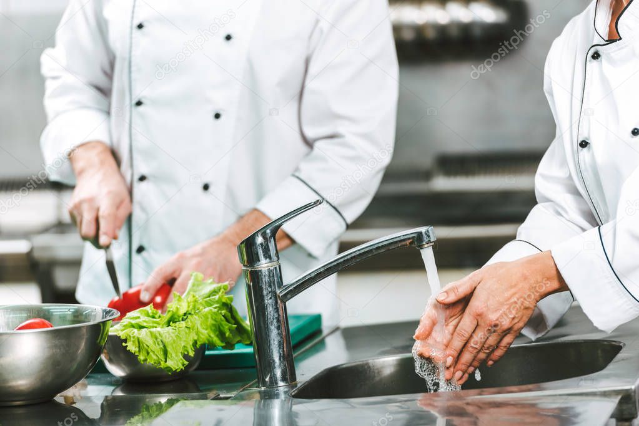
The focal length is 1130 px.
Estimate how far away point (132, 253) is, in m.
2.300
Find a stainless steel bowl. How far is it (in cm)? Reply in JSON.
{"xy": [137, 368], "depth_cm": 161.0}
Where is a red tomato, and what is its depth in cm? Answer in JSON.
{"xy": [135, 300], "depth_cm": 183.5}
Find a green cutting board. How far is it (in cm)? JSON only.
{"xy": [247, 352], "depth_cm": 171.2}
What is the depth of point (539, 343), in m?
1.761
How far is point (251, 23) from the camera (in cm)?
219.8
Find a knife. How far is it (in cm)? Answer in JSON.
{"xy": [112, 271], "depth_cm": 201.7}
